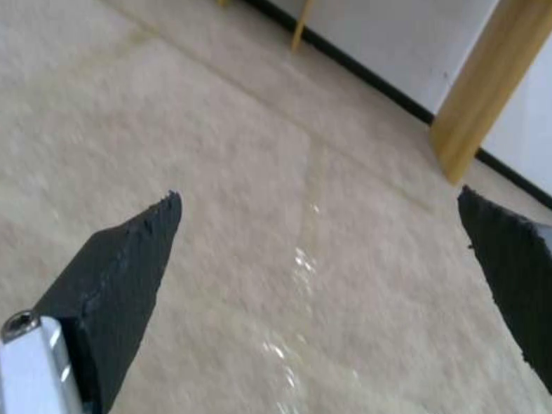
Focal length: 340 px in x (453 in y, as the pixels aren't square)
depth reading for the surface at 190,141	743 mm
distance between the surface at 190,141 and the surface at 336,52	1162 mm
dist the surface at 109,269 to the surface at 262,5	1731 mm
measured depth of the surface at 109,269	78 mm
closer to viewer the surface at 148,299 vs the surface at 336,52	the surface at 148,299
